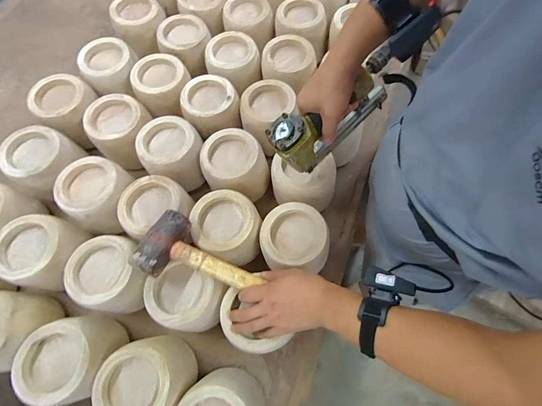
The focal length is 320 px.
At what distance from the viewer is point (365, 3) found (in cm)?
39.8

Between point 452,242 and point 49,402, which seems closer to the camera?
point 452,242

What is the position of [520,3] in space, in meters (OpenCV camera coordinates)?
(0.177, -0.142, 0.211)

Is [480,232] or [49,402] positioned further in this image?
[49,402]

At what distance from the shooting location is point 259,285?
50.7 centimetres

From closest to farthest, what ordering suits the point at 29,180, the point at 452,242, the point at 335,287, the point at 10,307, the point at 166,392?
1. the point at 452,242
2. the point at 335,287
3. the point at 166,392
4. the point at 10,307
5. the point at 29,180

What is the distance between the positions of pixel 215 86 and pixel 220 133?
0.137 m

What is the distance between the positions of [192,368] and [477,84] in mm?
580

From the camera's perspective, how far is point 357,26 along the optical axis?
411 mm

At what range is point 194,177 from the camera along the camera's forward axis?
2.358 ft

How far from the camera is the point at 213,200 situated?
2.023 feet

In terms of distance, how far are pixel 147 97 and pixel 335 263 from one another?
0.555 m

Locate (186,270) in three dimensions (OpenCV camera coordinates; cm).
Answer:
(-15.5, 12.5, 60.0)

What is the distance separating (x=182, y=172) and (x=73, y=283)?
0.909 ft

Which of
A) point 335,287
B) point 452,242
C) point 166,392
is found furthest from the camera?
point 166,392

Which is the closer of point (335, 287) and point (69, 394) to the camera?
point (335, 287)

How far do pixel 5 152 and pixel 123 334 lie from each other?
434mm

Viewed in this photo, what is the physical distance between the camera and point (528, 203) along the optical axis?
239 mm

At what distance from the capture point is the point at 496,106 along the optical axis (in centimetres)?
24.9

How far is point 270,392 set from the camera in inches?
22.92

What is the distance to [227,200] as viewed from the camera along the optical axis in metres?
0.625

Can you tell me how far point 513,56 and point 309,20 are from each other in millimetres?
676

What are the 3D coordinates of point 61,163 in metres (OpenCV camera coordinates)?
(-0.421, -0.081, 0.677)
